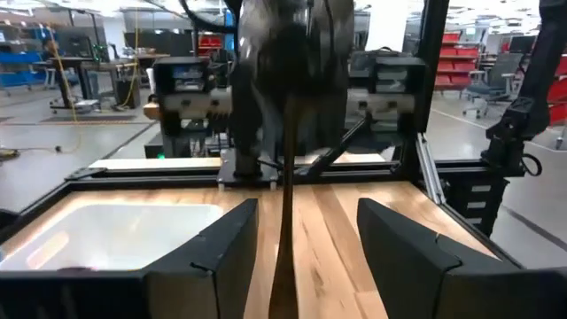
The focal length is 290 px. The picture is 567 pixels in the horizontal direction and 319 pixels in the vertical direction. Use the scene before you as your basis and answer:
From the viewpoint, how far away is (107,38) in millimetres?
4488

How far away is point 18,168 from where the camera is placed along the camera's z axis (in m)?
2.754

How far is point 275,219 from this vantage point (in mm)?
504

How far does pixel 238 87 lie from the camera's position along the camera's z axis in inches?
6.97

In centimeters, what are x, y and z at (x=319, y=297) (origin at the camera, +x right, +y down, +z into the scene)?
(4.1, 16.2, 34.2)

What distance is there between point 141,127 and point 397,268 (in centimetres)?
457.7

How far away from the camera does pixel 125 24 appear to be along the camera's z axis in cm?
446.2

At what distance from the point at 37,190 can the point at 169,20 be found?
10.820 ft

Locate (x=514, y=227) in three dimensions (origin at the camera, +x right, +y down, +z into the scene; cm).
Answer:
(161.3, 46.2, 199.9)

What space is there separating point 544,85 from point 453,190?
0.278 meters

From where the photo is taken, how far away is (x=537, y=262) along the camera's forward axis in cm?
166.4

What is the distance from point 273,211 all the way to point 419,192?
0.314 metres

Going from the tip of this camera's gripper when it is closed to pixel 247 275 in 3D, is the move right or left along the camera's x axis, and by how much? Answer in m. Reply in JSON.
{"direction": "left", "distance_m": 0.021}

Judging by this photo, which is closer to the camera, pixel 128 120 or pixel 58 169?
pixel 58 169

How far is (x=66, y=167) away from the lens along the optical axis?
277.2 cm

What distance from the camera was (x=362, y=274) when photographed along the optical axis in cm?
38.0

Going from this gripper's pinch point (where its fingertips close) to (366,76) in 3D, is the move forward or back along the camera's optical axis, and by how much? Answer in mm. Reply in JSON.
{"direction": "forward", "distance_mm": 93}

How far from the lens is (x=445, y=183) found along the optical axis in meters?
0.662

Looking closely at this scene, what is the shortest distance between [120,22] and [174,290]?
5551 mm

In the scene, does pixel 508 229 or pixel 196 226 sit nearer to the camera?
pixel 196 226

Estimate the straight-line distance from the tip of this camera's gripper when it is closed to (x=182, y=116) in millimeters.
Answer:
140

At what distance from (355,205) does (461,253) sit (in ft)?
1.640

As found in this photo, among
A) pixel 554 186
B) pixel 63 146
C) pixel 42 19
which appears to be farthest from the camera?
pixel 42 19

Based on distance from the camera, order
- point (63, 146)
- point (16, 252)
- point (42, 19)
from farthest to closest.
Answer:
point (42, 19), point (63, 146), point (16, 252)

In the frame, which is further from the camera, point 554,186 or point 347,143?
point 554,186

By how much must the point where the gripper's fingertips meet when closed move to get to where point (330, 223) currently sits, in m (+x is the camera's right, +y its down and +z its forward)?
(0.066, 0.087, 0.381)

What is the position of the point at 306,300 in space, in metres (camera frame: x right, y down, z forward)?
(0.026, 0.164, 0.338)
